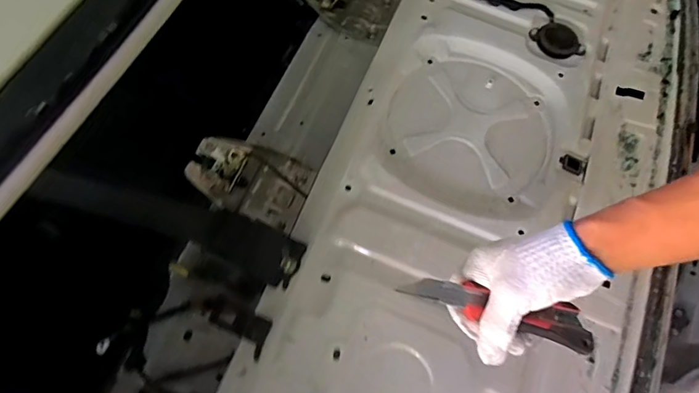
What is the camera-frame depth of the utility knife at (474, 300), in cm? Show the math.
Edge pixels: (396, 287), (592, 352)
True size parallel to the image plane ≈ 18.5 cm
Size in the image = √((592 - 396)² + (352 - 287)²) = 206 px
Focal length ≈ 460 px
Depth = focal length · true size / size in the image = 460 · 18.5 / 206 = 41.3 cm
